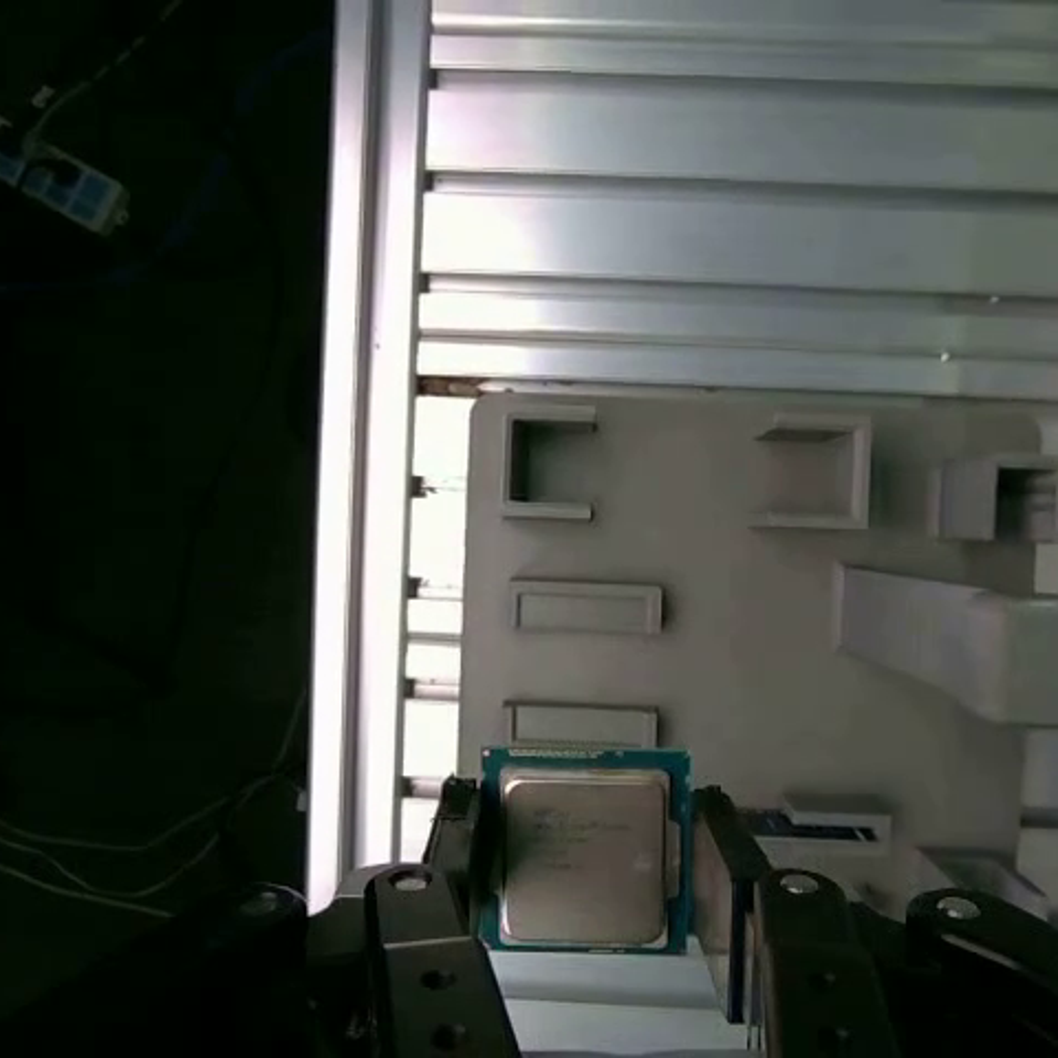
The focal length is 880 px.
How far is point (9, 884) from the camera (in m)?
1.232
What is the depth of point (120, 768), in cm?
121.7
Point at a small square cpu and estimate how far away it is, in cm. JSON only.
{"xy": [594, 821], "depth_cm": 15.4}
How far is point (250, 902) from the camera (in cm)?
10.3
